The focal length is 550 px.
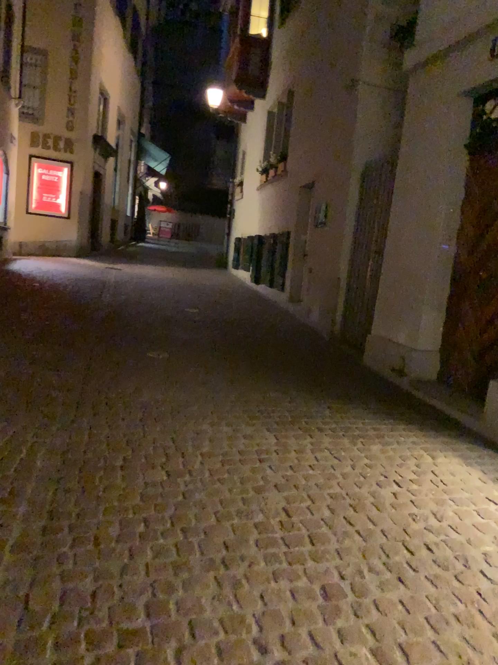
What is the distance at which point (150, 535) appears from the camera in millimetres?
2256

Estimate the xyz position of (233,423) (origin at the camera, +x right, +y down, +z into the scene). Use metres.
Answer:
(-0.09, 0.63, 3.56)

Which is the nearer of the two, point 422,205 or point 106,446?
point 106,446

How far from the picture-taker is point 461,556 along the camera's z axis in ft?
7.41

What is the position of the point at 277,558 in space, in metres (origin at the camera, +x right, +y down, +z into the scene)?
(0.12, 0.91, 2.16)

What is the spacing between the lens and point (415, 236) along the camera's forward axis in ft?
15.8

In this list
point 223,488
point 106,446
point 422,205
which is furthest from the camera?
point 422,205

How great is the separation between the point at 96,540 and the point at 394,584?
116cm

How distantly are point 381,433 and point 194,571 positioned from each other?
6.12ft

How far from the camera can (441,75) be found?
4480mm

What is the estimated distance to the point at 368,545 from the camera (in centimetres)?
228

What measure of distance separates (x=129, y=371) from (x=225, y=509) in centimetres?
225

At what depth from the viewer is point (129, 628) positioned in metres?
1.73

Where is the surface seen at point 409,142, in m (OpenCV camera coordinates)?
(1.45, -1.63, 4.92)

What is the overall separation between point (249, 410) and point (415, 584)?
6.28ft

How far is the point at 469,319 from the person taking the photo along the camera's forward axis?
14.3ft

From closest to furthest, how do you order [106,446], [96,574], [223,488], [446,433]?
[96,574] < [223,488] < [106,446] < [446,433]

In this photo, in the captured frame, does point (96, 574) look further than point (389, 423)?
No

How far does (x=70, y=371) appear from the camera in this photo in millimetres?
4355

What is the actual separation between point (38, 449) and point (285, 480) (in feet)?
4.37

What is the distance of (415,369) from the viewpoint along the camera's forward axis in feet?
15.2

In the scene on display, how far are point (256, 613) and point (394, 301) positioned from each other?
11.6 ft
